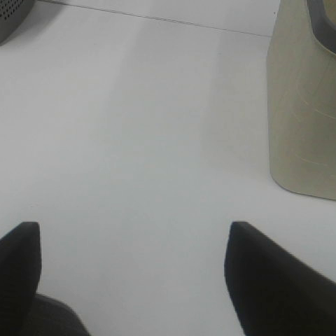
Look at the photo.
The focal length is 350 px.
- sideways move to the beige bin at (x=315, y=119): 17.7 cm to the right
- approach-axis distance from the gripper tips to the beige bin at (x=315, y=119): 21.9 cm
